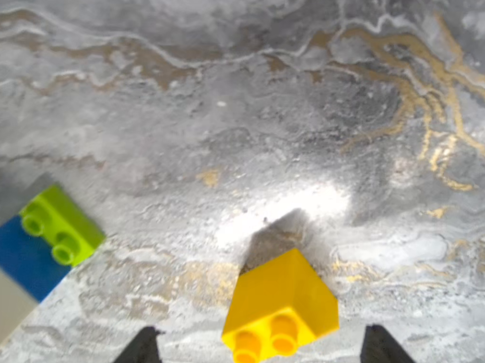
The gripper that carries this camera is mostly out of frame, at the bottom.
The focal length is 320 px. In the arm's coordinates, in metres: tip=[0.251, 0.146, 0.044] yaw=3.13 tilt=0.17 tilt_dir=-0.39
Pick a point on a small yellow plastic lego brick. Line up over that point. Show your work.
Small yellow plastic lego brick: at (283, 311)
Where the gripper would land: (275, 293)
Gap right in the picture ≈ 0.004 m
Gap up in the picture ≈ -0.002 m
Picture right, in the arm's axes = (cos(yaw), sin(yaw)) = (cos(3.13), sin(3.13)) = (-1.000, 0.012)
Picture up, in the arm's axes = (-sin(yaw), cos(yaw)) = (-0.012, -1.000)
Move = gap right × picture right + gap up × picture up = 0.004 × (-1.000, 0.012) + (-0.002) × (-0.012, -1.000) = (-0.004, 0.002) m
New position = tip + move = (0.251, 0.146) + (-0.004, 0.002) = (0.247, 0.148) m
Length of the move = √((-0.004)² + 0.002²) = 0.004 m
Lined up before the move (within 0.02 m)? 0.004 < 0.02, so yes
